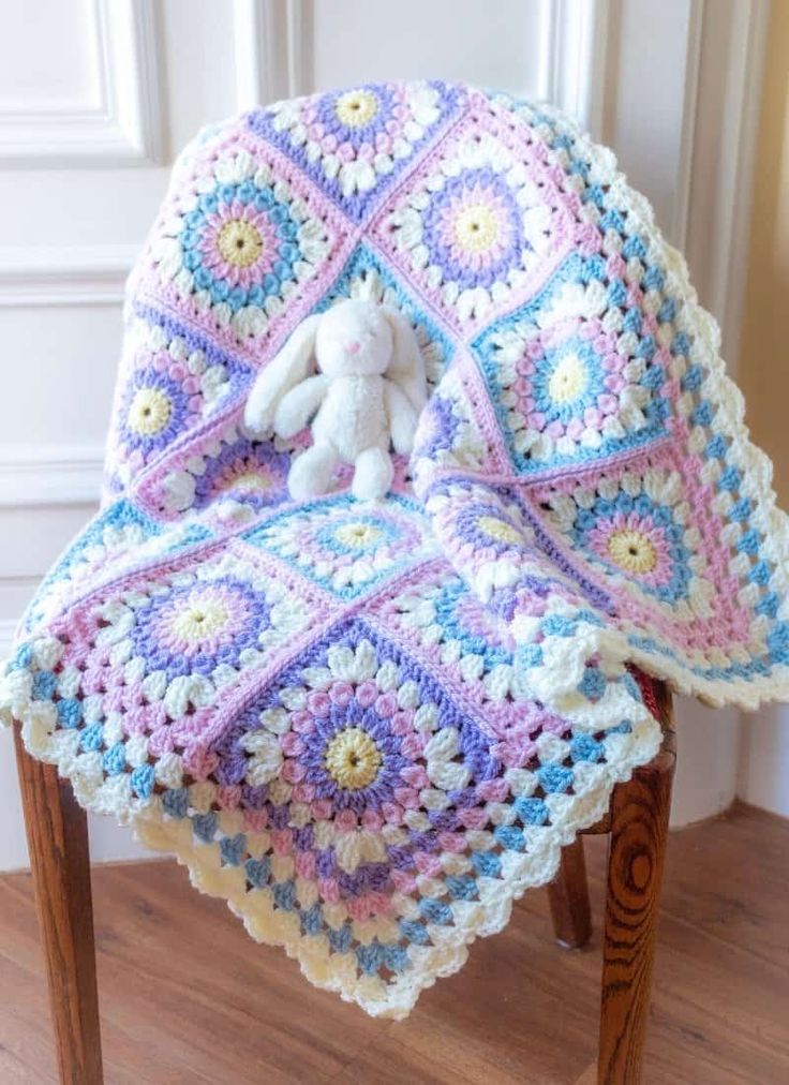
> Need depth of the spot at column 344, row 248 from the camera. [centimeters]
about 158.6 centimeters
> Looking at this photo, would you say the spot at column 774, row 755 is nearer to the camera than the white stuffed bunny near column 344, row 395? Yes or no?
no
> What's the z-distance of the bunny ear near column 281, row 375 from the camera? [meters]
about 1.551 meters
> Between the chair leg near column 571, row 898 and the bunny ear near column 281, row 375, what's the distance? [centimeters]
about 56.9 centimeters
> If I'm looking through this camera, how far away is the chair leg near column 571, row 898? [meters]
about 1.713 meters
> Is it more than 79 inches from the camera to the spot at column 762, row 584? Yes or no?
no
